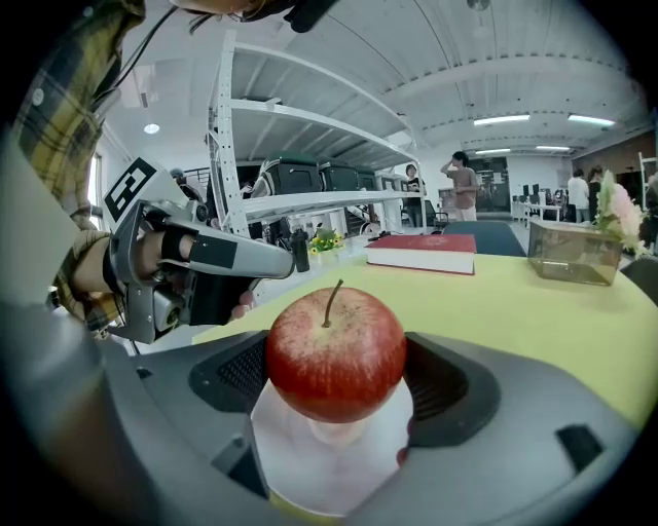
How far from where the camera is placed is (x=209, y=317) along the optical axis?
5.55 inches

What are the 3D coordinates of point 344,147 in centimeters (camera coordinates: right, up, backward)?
(9.2, 87.7, -105.9)

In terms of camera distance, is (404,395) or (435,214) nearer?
(404,395)

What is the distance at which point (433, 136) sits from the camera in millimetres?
3196

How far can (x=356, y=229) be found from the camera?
4680mm

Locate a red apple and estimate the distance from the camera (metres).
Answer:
(336, 353), 0.060 metres

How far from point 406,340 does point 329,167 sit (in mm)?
917

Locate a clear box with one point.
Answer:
(571,252)

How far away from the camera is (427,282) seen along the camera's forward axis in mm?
281

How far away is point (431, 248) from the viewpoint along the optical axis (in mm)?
315

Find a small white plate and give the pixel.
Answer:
(319, 462)

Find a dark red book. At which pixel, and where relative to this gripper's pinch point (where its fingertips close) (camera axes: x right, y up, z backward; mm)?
(422, 252), offset (208, 69, -217)

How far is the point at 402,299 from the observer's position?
0.25 meters

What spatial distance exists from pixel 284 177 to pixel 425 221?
174.8 cm

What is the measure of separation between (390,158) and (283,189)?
1.34 m

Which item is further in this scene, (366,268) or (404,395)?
(366,268)

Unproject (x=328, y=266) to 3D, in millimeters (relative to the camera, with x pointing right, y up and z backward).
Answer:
(-24, -38, -817)

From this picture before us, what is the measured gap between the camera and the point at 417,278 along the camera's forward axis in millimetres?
299

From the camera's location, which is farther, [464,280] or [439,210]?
[439,210]

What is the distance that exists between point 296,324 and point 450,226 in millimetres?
757

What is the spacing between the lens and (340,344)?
62mm
